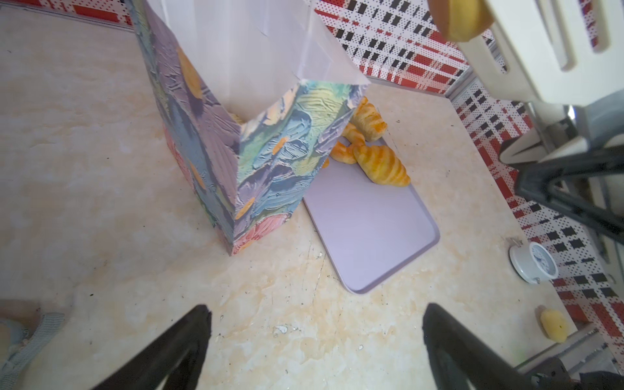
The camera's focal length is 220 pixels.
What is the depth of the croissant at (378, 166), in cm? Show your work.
True size ≈ 6.9 cm
Opposite edges: (367, 175), (395, 155)
Size in the image = √((395 − 367)² + (175 − 155)²) = 34 px
Depth = focal length × true size ÷ size in the image = 220 × 6.9 ÷ 34 = 44.6 cm
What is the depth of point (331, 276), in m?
0.366
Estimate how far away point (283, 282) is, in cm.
33.6
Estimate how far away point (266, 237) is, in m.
0.356
